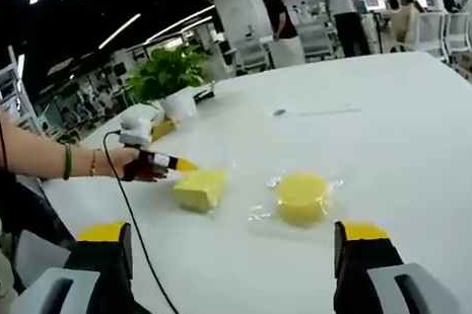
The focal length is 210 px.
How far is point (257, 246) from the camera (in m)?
0.28
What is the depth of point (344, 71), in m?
0.78
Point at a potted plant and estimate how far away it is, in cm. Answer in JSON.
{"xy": [164, 79], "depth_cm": 74.0}
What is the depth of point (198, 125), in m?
0.80
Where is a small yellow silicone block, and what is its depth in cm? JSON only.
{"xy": [198, 189], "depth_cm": 37.1}
